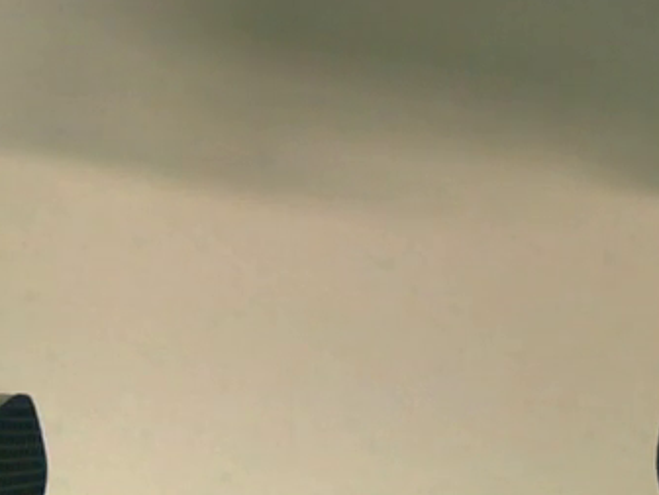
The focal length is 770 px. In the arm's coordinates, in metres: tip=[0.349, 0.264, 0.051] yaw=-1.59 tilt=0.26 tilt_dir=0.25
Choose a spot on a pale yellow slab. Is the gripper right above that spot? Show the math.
Pale yellow slab: at (342, 138)
Spot straight below the gripper: (369, 299)
Gap right in the image: about -0.005 m
Gap up in the image: about 0.029 m
Image right, in the arm's axes = (cos(yaw), sin(yaw)) = (cos(-1.59), sin(-1.59)) = (-0.019, -1.000)
Image up, in the arm's axes = (-sin(yaw), cos(yaw)) = (1.000, -0.019)
Move = gap right * image right + gap up * image up = -0.005 * (-0.019, -1.000) + 0.029 * (1.000, -0.019) = (0.029, 0.004) m
New position = tip + move = (0.349, 0.264) + (0.029, 0.004) = (0.378, 0.268) m
Distance to move = sqrt(0.029^2 + 0.004^2) = 0.029 m
Lined up (within 0.02 m)? 0.029 >= 0.02, so no
